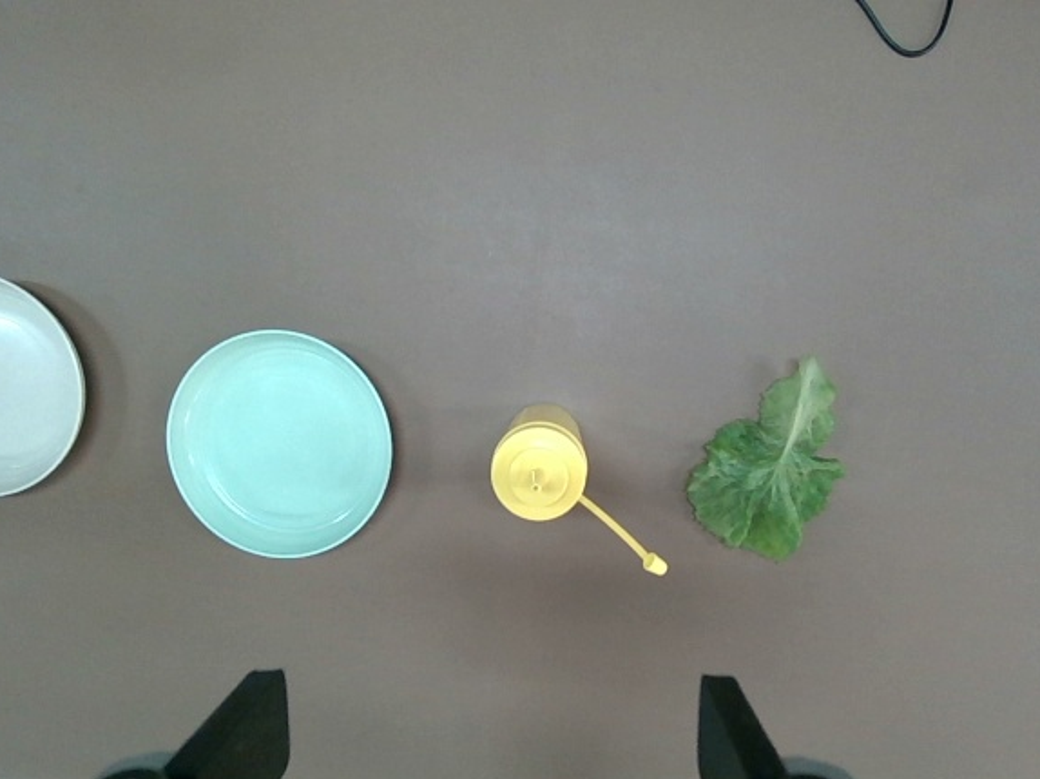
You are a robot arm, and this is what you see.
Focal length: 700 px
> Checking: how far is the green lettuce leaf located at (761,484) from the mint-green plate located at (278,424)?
42.2 centimetres.
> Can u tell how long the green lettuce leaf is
16.2 centimetres.
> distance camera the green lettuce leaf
59.1 centimetres.
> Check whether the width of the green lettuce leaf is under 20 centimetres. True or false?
True.
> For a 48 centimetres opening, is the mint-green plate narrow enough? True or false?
True.
